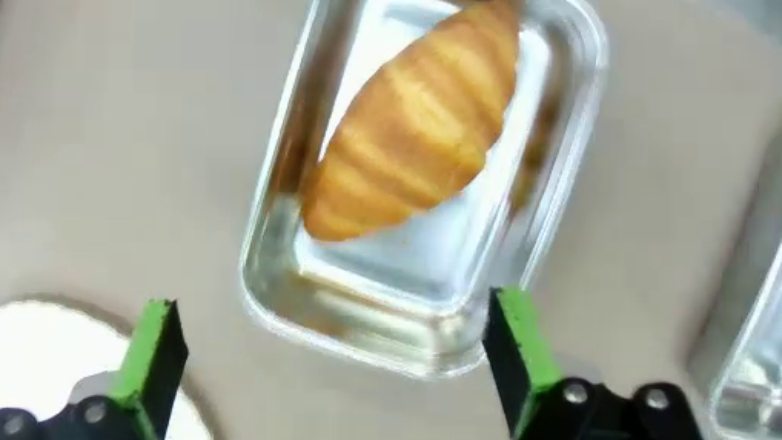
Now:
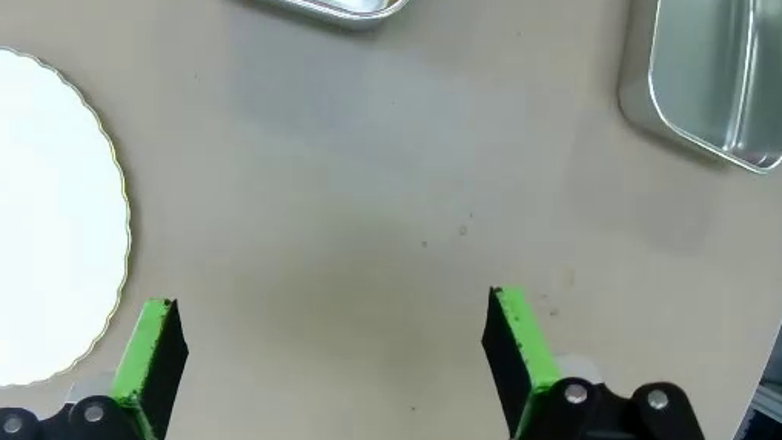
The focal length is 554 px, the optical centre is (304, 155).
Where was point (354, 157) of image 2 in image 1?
[425, 426]
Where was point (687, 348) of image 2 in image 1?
out of view
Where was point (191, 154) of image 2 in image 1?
[271, 415]
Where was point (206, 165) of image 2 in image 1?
[286, 424]
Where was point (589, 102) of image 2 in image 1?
[662, 367]
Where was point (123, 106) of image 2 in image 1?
[203, 370]
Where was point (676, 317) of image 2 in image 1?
out of view
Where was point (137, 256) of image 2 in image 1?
out of view
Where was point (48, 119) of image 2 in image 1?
hidden
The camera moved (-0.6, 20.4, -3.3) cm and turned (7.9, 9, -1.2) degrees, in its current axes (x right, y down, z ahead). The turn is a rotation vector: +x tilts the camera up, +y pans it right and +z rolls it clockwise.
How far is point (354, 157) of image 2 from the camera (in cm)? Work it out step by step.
Same point in image 1: (425, 426)
Lens distortion: too large to triangulate
Depth by eye ≈ 31.8 cm
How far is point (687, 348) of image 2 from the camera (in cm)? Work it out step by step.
Same point in image 1: out of view, so can't triangulate
Depth by eye ≈ 30.7 cm
